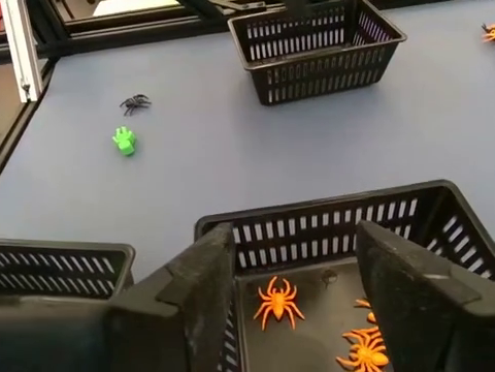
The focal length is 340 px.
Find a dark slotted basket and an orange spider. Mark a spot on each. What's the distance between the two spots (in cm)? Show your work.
Dark slotted basket: at (317, 55), depth ≈ 30.2 cm
Orange spider: at (277, 304), depth ≈ 21.1 cm
Gap across the image ≈ 19.5 cm
Depth gap = 30.2 - 21.1 = 9.1 cm
Straight-line distance = sqrt(gap across the image^2 + depth gap^2) = sqrt(19.5^2 + 9.1^2) = 21.5 cm
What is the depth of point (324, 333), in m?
0.199
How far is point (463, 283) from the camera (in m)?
0.066
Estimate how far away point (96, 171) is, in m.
0.311
